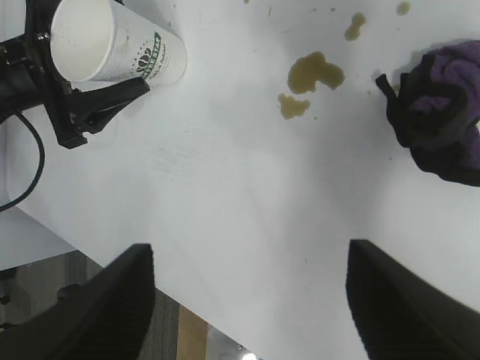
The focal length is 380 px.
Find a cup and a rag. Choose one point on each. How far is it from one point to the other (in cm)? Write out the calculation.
Cup: at (112, 45), depth ≈ 31.8 cm
Rag: at (442, 127), depth ≈ 22.7 cm
Difference across the image ≈ 23.6 cm
Depth difference = 31.8 - 22.7 = 9.1 cm
Total distance = sqrt(difference across the image^2 + depth difference^2) = sqrt(23.6^2 + 9.1^2) = 25.3 cm
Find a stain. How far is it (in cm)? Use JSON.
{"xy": [315, 73], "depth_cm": 33.7}
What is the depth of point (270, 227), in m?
0.376
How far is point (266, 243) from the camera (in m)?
0.380
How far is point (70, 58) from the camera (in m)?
0.330
